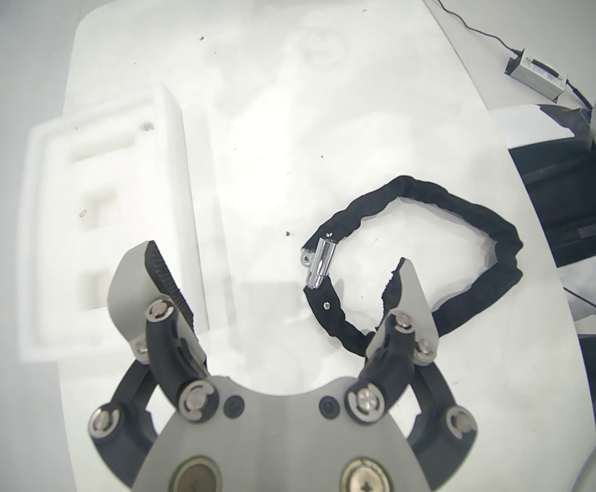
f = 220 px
- What's the z-distance of the spot at [81, 132] from the camera (cm)?
- 27.3 cm.
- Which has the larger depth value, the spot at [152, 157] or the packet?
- Not in the image.
